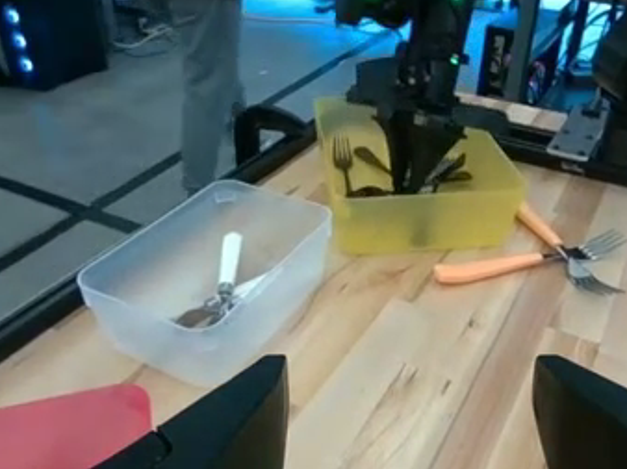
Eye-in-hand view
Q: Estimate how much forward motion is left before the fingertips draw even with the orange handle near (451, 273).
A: Something like 42 cm.
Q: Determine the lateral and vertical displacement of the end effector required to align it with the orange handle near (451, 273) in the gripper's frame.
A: Move the gripper 7 cm to the right and 13 cm down.
